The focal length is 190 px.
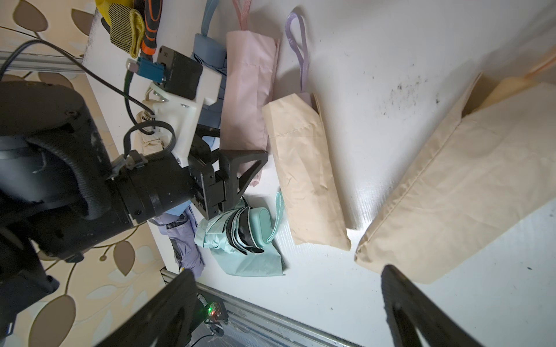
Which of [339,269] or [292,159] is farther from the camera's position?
[339,269]

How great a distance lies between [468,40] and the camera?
0.14m

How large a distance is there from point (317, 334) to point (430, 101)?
35.6 centimetres

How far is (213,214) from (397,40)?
245 mm

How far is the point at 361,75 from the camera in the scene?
18.4 centimetres

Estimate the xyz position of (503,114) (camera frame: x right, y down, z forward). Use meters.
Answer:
(0.131, -0.031, 0.115)

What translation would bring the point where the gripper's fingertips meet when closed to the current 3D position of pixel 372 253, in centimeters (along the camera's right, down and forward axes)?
(8.2, 2.1, 8.3)

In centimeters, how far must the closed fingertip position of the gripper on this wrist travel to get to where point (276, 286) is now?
29.7

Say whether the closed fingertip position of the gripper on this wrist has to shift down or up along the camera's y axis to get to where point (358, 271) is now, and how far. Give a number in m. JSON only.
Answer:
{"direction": "down", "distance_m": 0.071}

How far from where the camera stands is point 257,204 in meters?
0.32

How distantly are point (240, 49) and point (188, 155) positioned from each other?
0.13 m

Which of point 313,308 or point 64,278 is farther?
point 64,278

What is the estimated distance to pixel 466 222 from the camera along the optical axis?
13.6 centimetres

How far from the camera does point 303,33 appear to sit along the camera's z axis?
20.3cm

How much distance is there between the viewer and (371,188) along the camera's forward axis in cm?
20.9

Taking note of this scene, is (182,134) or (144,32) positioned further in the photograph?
(144,32)

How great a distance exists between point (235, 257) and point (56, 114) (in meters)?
0.31

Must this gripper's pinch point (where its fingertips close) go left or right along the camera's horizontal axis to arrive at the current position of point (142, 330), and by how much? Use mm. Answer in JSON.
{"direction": "left", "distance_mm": 48}

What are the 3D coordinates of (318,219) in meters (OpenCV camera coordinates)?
(0.039, 0.050, 0.211)

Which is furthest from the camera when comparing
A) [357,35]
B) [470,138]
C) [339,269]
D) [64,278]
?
[64,278]

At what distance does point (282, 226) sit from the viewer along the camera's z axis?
0.30 meters

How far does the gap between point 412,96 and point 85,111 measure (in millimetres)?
261

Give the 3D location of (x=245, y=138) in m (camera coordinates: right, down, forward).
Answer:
(-0.048, -0.039, 0.253)

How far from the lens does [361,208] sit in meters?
0.22

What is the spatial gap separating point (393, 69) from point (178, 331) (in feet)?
0.73

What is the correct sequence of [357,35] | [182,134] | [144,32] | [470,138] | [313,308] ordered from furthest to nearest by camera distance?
[144,32]
[313,308]
[182,134]
[357,35]
[470,138]

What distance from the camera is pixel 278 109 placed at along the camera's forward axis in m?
0.20
